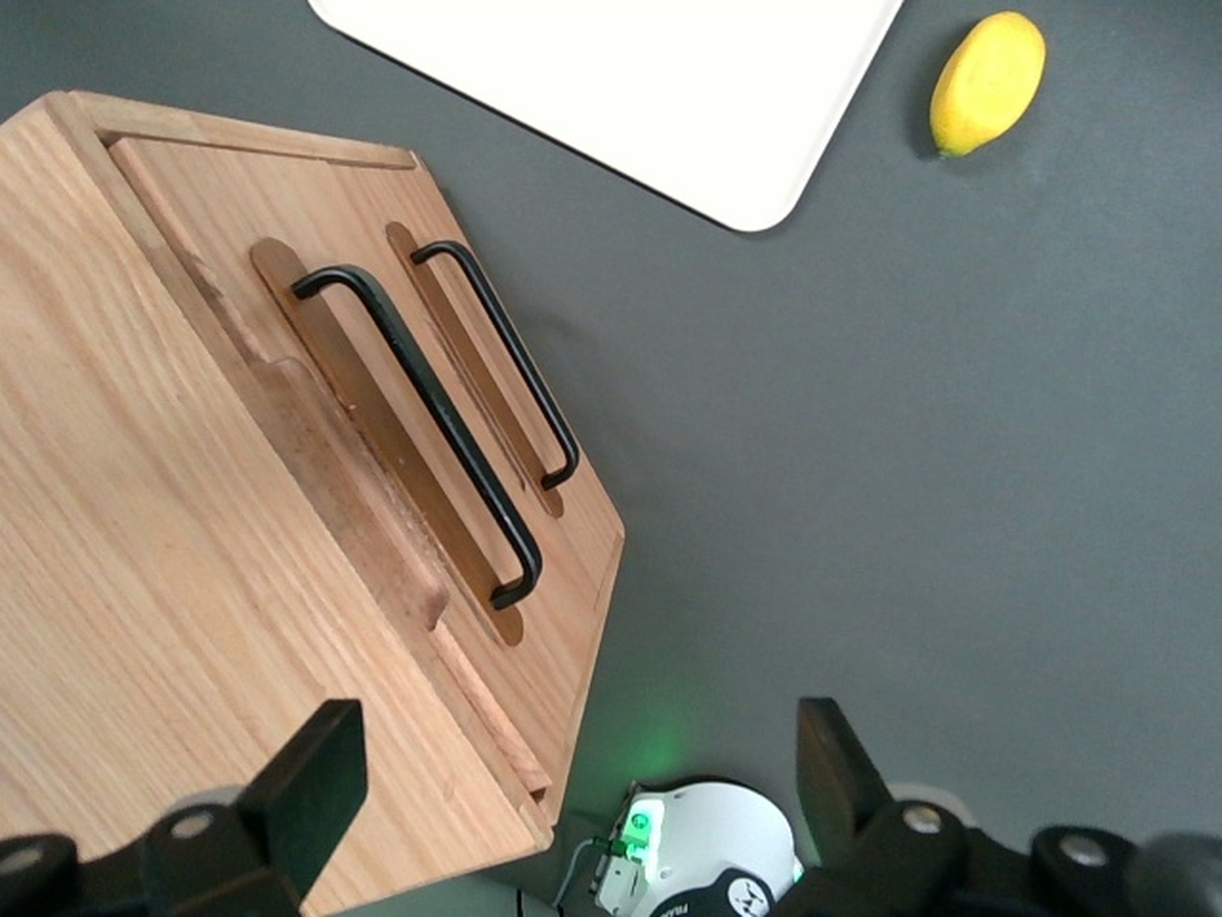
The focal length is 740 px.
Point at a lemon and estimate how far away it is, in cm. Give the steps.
Location: (986, 86)
Opposite edges: (949, 59), (1022, 114)
Apparent span = sqrt((1022 - 949)**2 + (114 - 59)**2) = 91 px
Real span ~ 5.7 cm
Distance from the camera = focal length * real span / apparent span = 740 * 5.7 / 91 = 46.4 cm
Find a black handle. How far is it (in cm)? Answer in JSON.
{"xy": [346, 276], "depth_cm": 29.5}
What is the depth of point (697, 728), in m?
0.70
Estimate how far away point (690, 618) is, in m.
0.66
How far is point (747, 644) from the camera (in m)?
0.66
